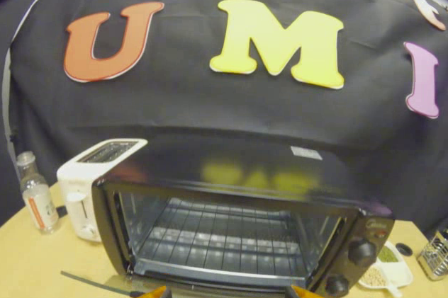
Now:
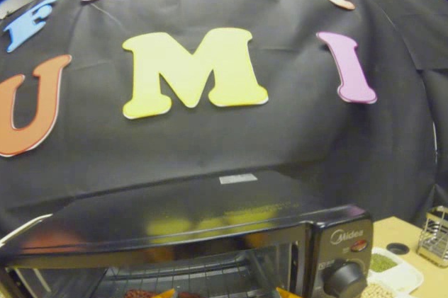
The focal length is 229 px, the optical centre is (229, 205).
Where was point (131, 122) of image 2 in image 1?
[215, 74]
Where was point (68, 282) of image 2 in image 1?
[146, 207]
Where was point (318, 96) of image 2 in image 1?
[387, 97]
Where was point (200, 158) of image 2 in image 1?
[270, 122]
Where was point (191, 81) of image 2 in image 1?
[279, 51]
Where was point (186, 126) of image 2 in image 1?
[264, 90]
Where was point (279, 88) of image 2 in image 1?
[355, 79]
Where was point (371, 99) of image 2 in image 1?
[433, 115]
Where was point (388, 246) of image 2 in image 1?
[397, 244]
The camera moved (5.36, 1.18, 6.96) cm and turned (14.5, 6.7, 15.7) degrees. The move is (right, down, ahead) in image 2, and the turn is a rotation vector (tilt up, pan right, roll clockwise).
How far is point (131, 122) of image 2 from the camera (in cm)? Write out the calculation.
Match in image 1: (215, 74)
Lens distortion: too large to triangulate
Estimated depth ≈ 44.7 cm
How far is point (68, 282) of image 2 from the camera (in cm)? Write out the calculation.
Match in image 1: (146, 207)
Lens distortion: too large to triangulate
Estimated depth ≈ 21.2 cm
